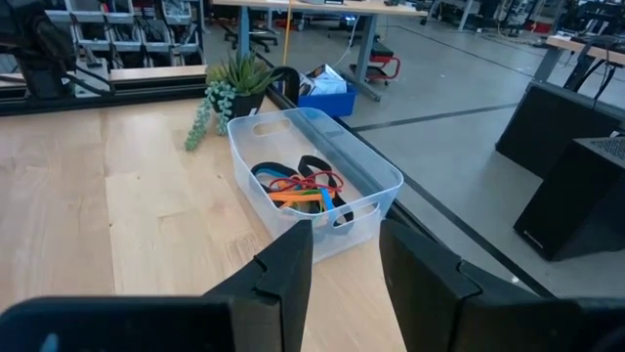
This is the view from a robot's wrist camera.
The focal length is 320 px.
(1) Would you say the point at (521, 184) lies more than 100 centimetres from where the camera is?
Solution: Yes
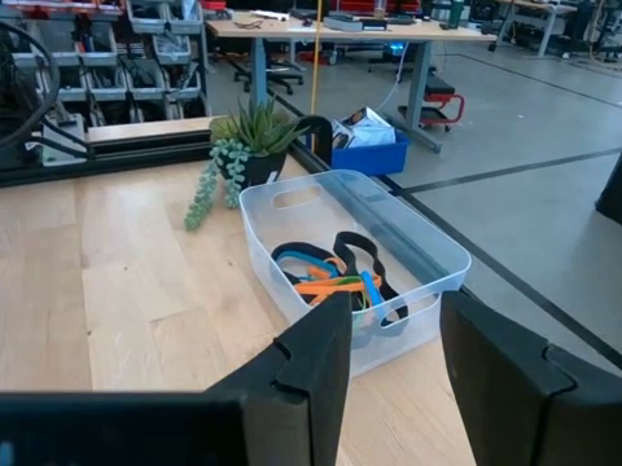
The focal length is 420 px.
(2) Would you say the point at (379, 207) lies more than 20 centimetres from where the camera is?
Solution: Yes
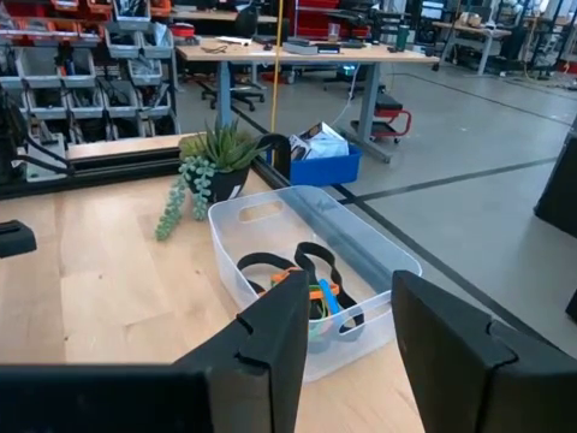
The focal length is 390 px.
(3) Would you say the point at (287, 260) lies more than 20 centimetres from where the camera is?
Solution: Yes
